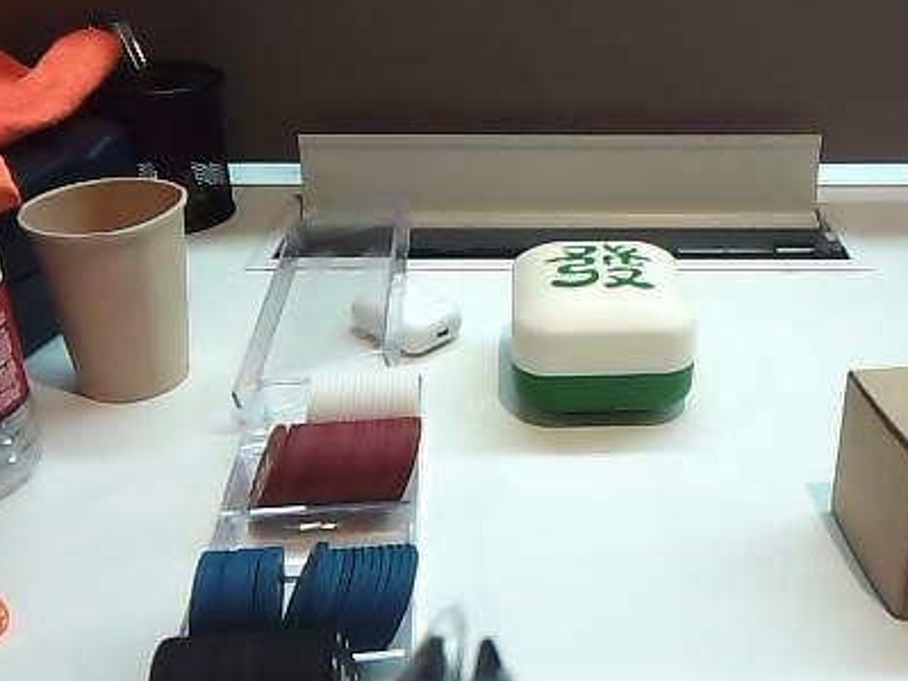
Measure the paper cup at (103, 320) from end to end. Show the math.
True size ≈ 10.8 cm
Endpoints: (101, 181), (105, 399)
Size in the image = √((105 − 101)² + (399 − 181)²) = 218 px
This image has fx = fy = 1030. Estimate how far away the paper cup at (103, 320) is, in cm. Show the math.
Depth = focal length × true size / size in the image = 1030 × 10.8 / 218 = 51.0 cm
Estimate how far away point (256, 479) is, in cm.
41.7
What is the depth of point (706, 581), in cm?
39.3
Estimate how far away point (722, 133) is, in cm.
75.7
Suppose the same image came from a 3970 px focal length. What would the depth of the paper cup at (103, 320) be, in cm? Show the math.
Depth = focal length × true size / size in the image = 3970 × 10.8 / 218 = 196.7 cm
